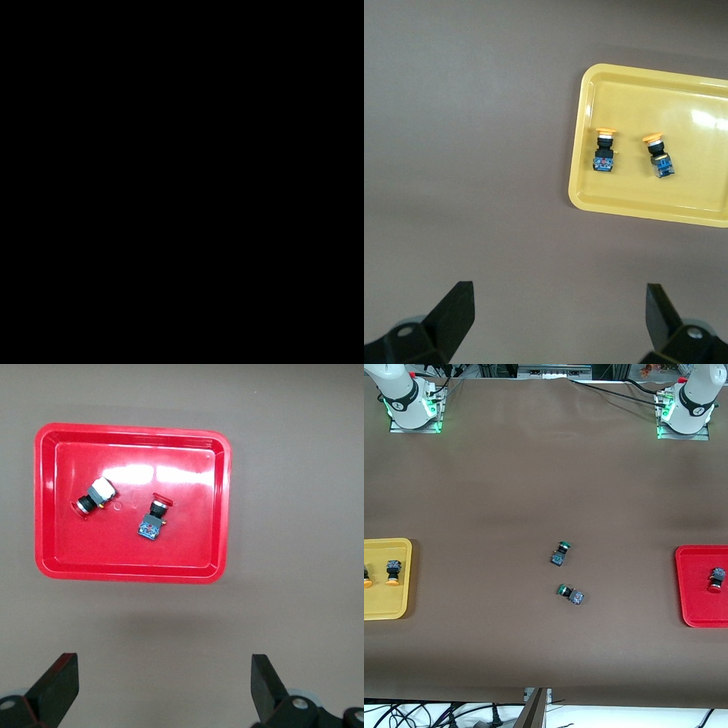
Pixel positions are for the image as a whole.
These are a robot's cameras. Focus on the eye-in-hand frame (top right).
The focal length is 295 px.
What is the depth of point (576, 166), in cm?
54.0
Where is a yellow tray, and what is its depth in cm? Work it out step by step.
Pixel: (717, 174)
Opposite edges: (658, 219), (676, 74)
Span in pixels = √((676 - 658)² + (219 - 74)²) = 146 px
Actual span ≈ 26.6 cm
Depth = focal length × actual span / span in pixels = 295 × 26.6 / 146 = 53.7 cm
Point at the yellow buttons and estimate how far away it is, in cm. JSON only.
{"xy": [604, 151], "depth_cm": 53.1}
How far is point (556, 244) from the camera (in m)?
0.586
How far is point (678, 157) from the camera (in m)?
0.558
